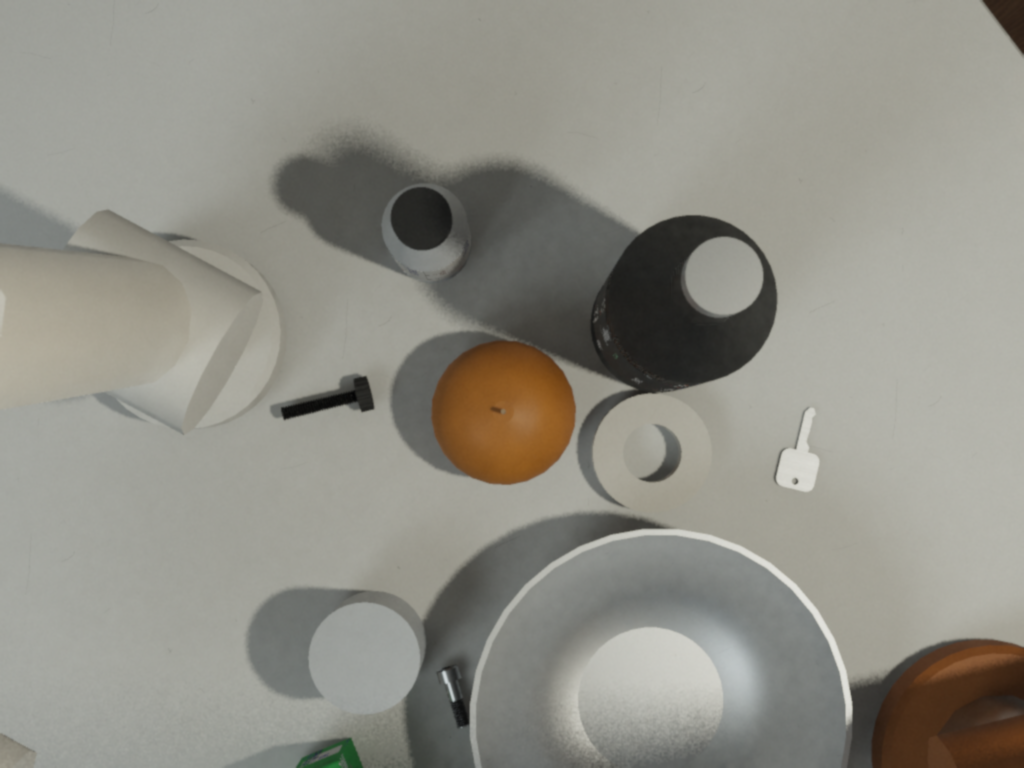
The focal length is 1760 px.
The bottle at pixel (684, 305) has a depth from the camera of 0.714 m.
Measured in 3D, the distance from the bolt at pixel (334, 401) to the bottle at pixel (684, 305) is 0.306 m.
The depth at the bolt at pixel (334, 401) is 0.966 m.
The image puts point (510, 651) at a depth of 0.935 m.
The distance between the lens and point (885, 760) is 0.940 m.
